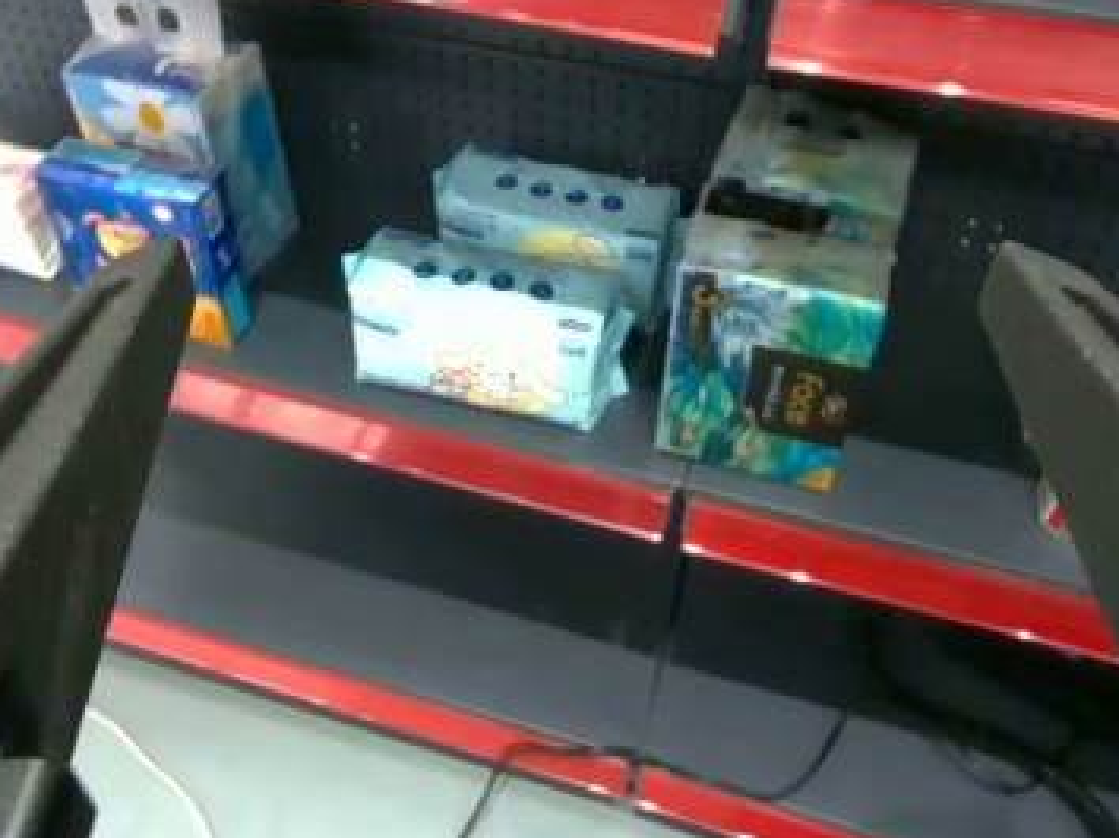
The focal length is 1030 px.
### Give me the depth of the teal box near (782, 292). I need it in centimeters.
65.2 centimeters

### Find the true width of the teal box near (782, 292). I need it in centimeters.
12.9 centimeters

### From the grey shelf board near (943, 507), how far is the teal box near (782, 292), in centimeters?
23.6 centimeters

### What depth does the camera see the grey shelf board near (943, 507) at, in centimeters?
75.6 centimeters

